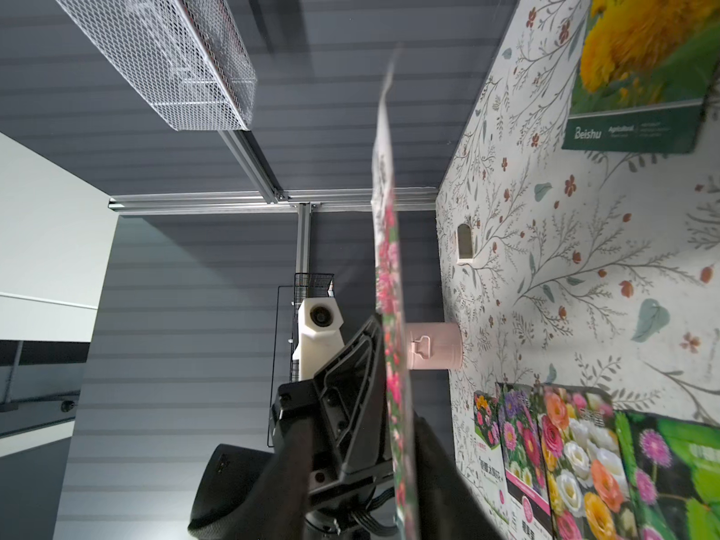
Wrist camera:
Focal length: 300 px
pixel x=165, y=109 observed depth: 16 inches
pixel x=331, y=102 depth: 22 inches
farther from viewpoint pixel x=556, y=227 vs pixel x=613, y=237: pixel x=556, y=227
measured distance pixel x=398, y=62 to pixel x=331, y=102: 5 inches
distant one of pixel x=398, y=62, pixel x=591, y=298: pixel x=398, y=62
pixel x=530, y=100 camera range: 13 inches
